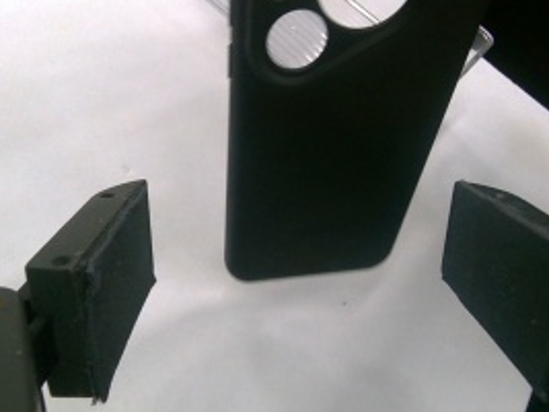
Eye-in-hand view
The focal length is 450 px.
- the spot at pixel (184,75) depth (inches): 11.6
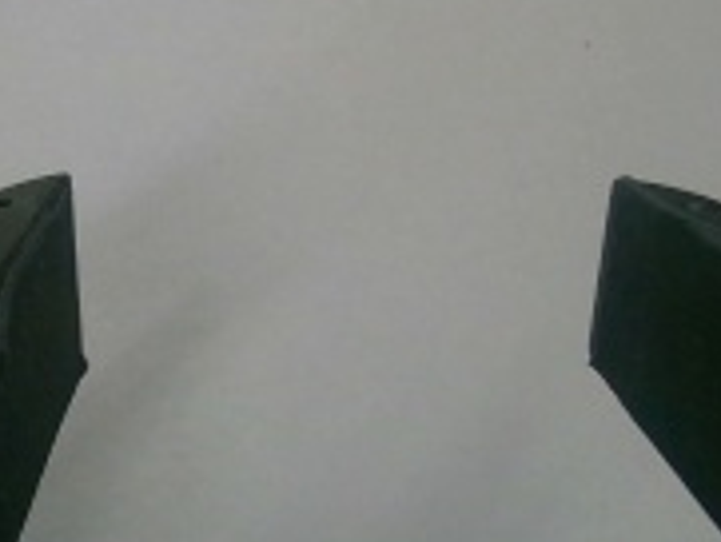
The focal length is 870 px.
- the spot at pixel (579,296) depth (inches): 8.2
